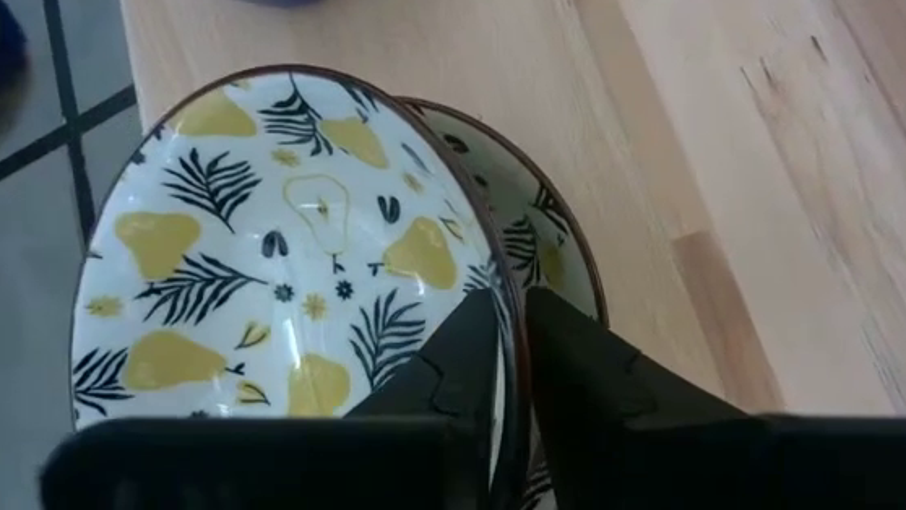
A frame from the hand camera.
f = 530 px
Teleop check: in the wrist view, should I jog up or down to line up with the patterned bowl at column 294, row 247, and how far? Report lengths in centimetres. Answer: 0.1 centimetres up.
To center the gripper on the patterned bowl at column 294, row 247, go left or right? Answer: Left.
What's the approach distance from the fingertips to the patterned bowl at column 294, row 247? Report lengths in centimetres. Answer: 3.3 centimetres.
